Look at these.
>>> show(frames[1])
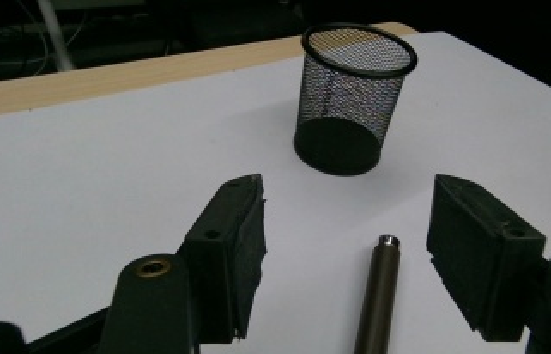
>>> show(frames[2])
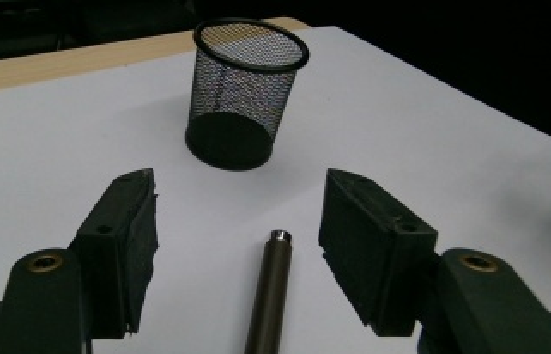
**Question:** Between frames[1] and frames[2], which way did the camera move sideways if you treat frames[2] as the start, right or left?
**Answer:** left

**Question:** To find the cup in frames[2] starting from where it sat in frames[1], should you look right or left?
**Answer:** left

